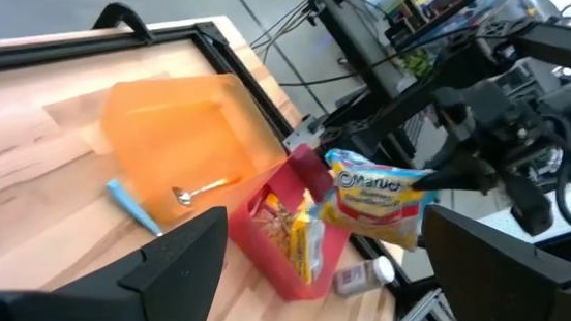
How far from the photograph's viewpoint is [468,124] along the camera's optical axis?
36.7 centimetres

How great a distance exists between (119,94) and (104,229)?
0.166 metres

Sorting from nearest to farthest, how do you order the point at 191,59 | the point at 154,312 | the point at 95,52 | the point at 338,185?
1. the point at 154,312
2. the point at 338,185
3. the point at 95,52
4. the point at 191,59

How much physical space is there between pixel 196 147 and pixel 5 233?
27.4 centimetres

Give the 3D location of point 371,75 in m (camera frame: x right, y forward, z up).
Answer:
(0.275, 1.054, 0.271)

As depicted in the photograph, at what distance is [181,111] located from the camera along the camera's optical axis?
1.867 feet

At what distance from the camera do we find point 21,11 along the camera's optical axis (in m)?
1.365

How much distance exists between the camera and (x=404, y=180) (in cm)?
38.3

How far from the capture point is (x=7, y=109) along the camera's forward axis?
15.05 inches

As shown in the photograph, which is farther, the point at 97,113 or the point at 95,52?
the point at 95,52

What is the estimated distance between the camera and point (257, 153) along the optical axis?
655mm

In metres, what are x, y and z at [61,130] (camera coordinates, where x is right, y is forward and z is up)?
(-0.272, 0.413, 0.036)

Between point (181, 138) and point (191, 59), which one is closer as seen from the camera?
point (181, 138)

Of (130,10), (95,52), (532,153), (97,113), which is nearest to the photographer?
(532,153)

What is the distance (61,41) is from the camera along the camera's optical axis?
457mm

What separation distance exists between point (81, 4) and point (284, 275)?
1.718 m

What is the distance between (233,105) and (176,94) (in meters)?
0.133

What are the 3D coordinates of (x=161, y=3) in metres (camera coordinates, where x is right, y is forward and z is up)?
(-0.741, 2.024, 0.942)

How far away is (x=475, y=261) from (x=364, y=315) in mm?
643

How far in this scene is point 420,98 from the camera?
57.8cm

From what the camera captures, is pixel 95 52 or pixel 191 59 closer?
pixel 95 52

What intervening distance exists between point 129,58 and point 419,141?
3.246 ft

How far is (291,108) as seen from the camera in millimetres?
828
